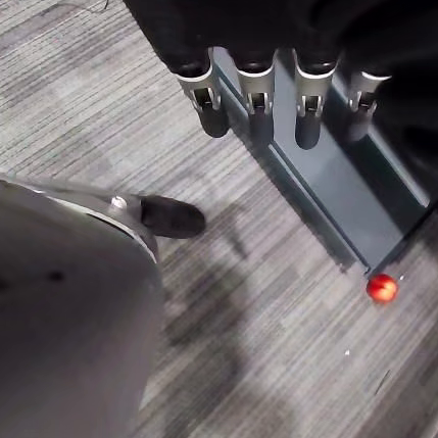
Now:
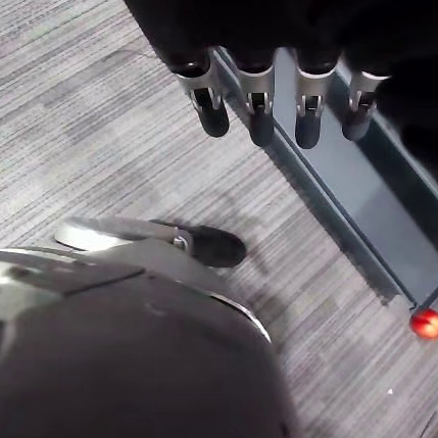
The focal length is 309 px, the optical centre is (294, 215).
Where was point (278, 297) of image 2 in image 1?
[239, 267]
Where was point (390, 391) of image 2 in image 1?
[347, 352]
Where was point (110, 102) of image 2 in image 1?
[51, 61]
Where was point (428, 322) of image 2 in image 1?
[383, 286]
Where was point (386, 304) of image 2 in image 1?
[345, 272]
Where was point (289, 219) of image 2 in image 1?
[250, 189]
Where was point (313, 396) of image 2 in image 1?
[274, 360]
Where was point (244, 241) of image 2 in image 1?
[203, 212]
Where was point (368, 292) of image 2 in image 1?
[327, 260]
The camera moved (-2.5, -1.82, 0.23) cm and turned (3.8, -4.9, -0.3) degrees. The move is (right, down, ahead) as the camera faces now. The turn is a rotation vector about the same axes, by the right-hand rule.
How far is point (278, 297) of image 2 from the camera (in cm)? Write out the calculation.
In image 1: (239, 267)
Lens distortion: small
Corrected for the turn = (239, 267) rotated by (-3.8, 4.9, 0.3) degrees = (265, 287)
Disparity in x = 265 - 278 = -13 px
Pixels from centre = 265 - 294 = -29 px
Depth = (focal length · move right - pixels from centre · move ahead) / disparity = (309 · (-2.5) - (-29) · 0.23) / (-13) = (-772.5 - (-6.67)) / (-13) = -765.83 / (-13) = 58.9 cm
